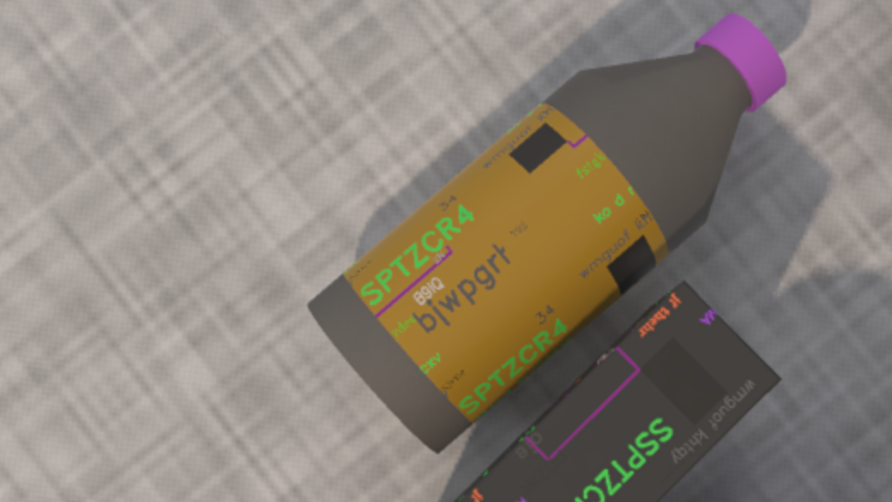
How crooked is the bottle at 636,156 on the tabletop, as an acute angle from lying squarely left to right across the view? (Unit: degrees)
40 degrees
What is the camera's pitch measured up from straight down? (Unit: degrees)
9 degrees
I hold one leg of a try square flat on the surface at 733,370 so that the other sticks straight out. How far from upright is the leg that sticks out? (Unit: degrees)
0 degrees
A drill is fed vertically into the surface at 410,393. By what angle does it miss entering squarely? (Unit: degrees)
25 degrees
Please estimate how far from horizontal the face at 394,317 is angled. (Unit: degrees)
11 degrees
